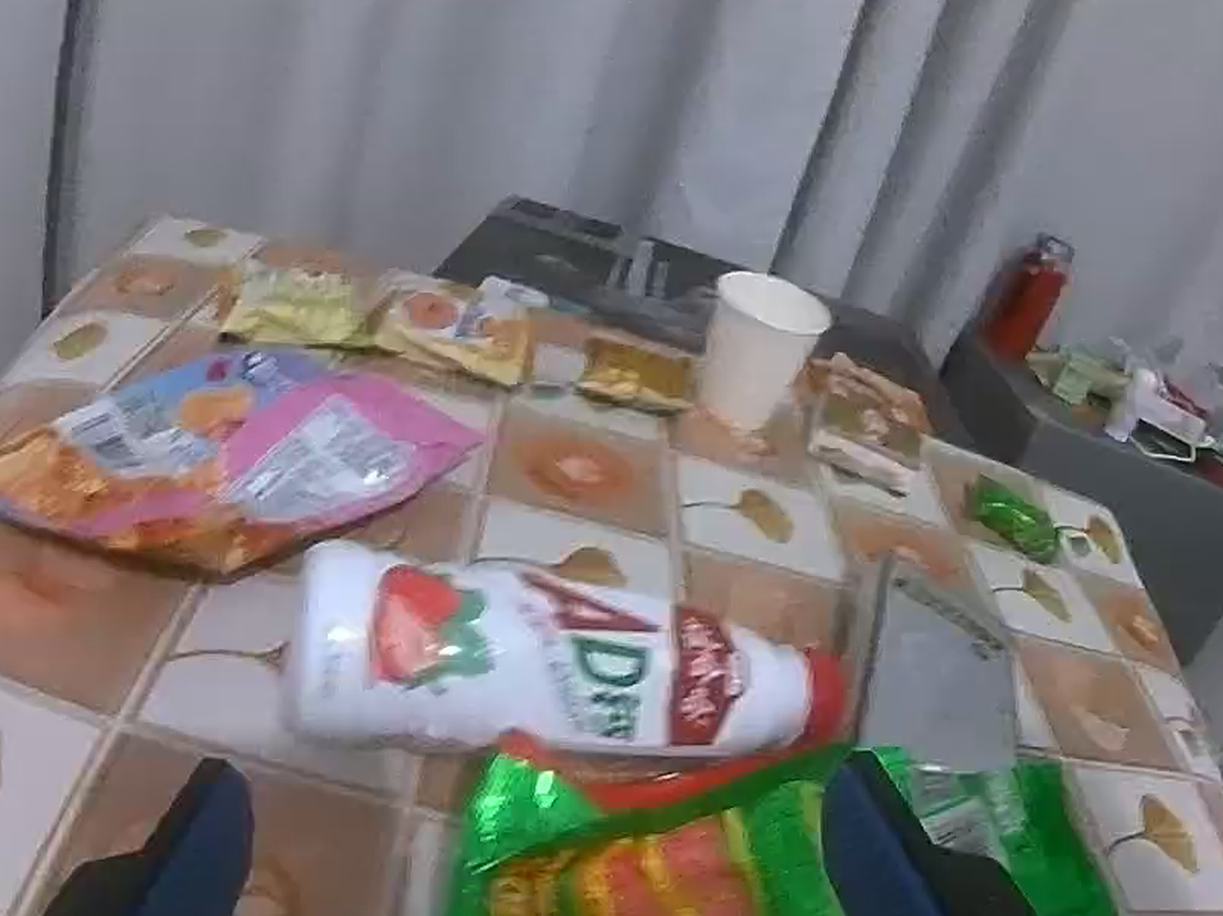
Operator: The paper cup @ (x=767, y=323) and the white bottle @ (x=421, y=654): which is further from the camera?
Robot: paper cup
